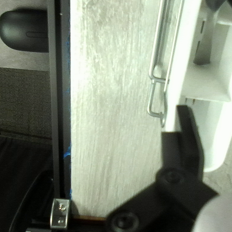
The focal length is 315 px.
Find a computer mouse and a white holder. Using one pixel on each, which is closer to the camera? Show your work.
Computer mouse: at (23, 30), depth: about 48.5 cm
White holder: at (206, 84), depth: about 23.4 cm
Comparison: 23.4 < 48.5
Closer: white holder
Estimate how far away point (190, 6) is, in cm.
18.5
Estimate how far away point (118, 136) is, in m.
0.333
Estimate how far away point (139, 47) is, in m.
0.292
